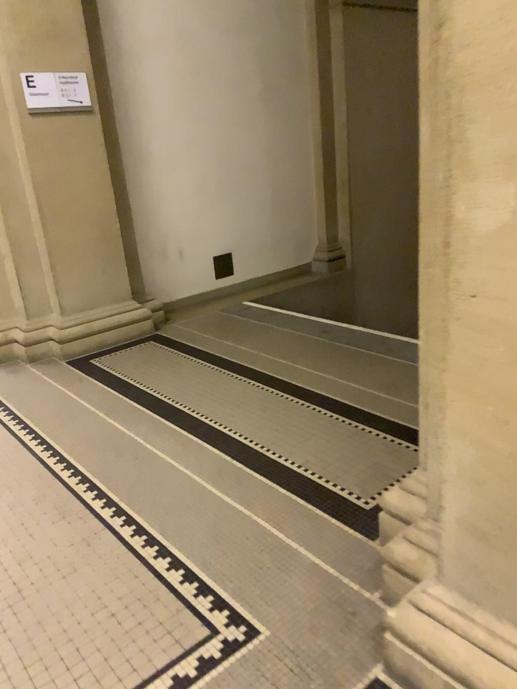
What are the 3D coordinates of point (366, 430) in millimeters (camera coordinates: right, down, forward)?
(494, 425, 2578)

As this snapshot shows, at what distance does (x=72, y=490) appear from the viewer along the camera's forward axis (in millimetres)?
2342

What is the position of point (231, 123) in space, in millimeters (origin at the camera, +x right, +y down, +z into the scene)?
(-220, -1820, 4852)

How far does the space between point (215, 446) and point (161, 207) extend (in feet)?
8.42

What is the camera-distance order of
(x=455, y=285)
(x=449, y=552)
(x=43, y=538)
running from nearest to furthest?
(x=455, y=285)
(x=449, y=552)
(x=43, y=538)

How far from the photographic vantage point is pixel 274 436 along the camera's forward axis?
2609 millimetres

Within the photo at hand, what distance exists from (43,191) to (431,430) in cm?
308

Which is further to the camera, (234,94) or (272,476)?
(234,94)

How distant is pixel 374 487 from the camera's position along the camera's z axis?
2182 mm

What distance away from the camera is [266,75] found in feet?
16.3

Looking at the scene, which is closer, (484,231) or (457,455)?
(484,231)

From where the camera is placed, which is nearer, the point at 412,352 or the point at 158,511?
the point at 158,511

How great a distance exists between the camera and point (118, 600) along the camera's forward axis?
1.74m

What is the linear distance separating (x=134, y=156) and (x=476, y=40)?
147 inches

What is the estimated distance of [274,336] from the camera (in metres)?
3.94

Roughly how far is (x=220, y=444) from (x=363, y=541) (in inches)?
35.7

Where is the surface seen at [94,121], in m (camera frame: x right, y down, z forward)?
(-1.09, -1.44, 3.79)

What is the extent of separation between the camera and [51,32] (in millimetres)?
3545

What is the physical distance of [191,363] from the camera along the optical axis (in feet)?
11.8

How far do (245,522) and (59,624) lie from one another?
678 mm

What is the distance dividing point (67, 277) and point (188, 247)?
1.20m

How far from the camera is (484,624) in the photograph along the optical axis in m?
1.21

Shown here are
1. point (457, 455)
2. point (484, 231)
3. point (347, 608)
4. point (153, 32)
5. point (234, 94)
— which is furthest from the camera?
point (234, 94)
